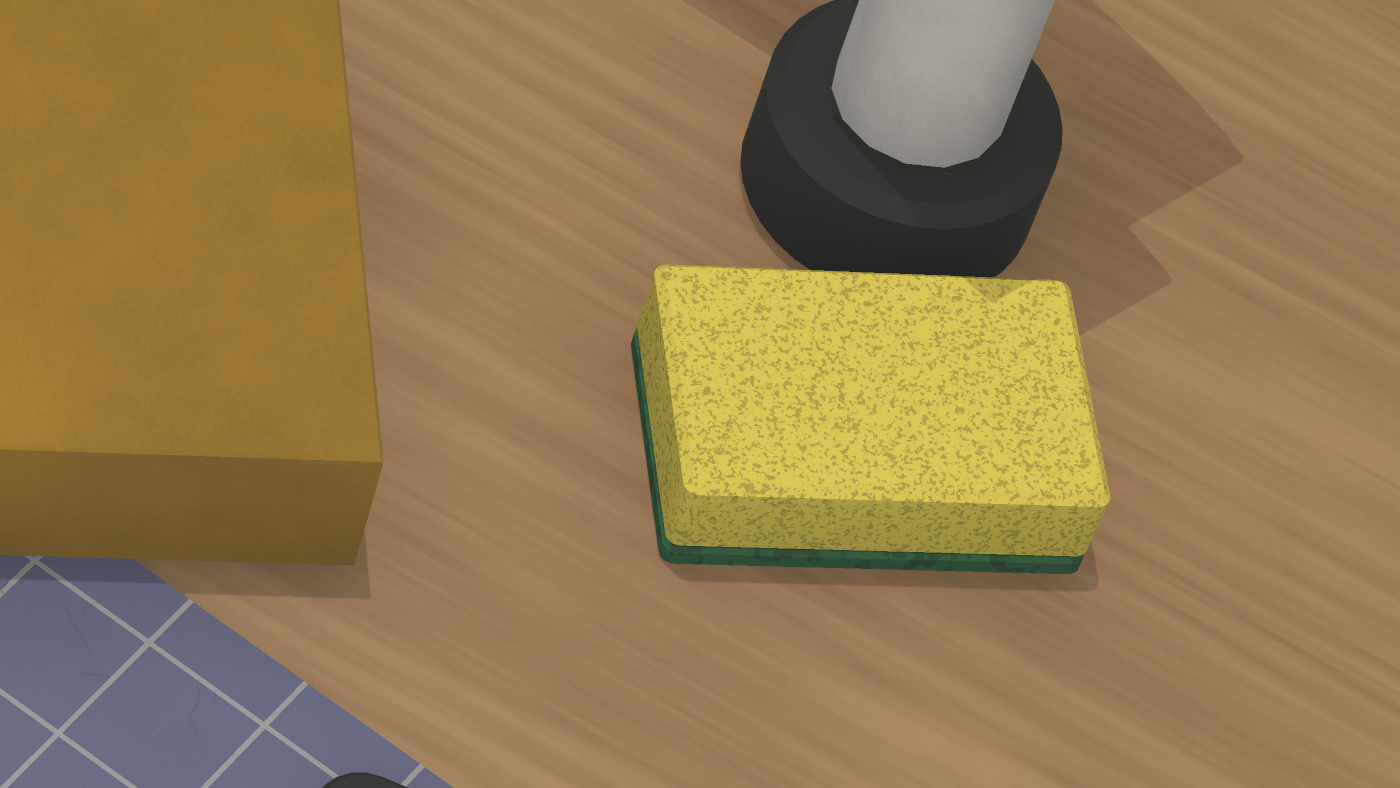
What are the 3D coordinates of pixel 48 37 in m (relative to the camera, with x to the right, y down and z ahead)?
(-0.143, -0.078, 1.213)

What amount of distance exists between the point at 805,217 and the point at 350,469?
0.148 m

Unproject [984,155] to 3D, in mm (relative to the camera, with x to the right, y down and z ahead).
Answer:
(65, -54, 1261)

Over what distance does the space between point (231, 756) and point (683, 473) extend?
11.8 cm

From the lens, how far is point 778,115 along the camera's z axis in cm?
125.9

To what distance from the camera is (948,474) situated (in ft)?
3.974

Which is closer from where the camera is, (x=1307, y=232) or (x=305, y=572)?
(x=305, y=572)

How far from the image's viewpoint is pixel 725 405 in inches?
47.62

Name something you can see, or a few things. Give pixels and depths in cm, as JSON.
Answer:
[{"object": "sponge", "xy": [867, 421], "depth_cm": 121.5}]

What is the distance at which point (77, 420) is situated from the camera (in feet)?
3.784

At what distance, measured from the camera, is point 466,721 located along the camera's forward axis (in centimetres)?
118.1

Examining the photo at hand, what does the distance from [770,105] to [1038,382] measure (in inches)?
3.60

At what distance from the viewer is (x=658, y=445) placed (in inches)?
48.06

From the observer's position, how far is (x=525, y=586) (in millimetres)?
1205

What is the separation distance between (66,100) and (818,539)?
0.190m

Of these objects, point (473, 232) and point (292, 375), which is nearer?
point (292, 375)

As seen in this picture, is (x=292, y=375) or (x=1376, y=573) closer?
(x=292, y=375)

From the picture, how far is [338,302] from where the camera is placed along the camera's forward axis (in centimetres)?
118.7
